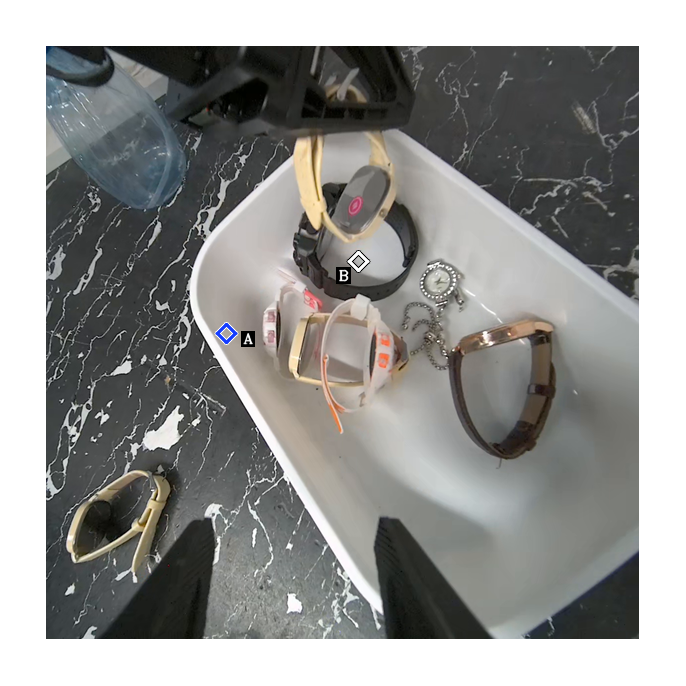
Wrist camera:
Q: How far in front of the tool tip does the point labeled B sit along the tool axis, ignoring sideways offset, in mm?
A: 194
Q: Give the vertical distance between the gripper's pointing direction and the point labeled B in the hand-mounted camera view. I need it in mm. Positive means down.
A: -27
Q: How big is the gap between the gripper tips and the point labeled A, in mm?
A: 142
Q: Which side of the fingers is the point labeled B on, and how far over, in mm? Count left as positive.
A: -45
